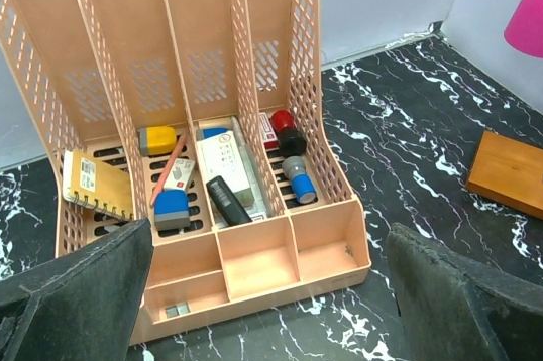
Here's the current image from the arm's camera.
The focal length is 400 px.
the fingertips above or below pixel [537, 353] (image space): above
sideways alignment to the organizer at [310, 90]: right 4.8 cm
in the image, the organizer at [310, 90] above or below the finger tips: above
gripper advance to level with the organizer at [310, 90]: 34.1 cm
